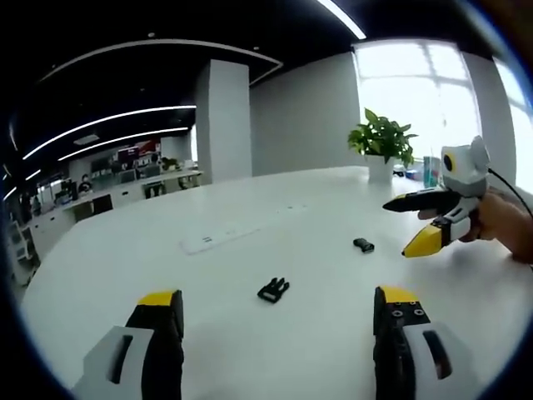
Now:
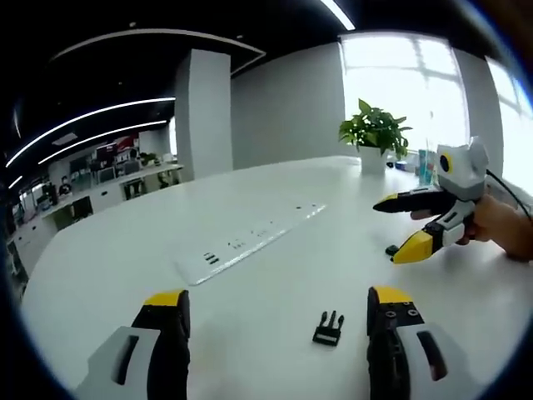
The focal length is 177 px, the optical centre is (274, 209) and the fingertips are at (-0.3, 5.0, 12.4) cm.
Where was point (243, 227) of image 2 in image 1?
[253, 227]
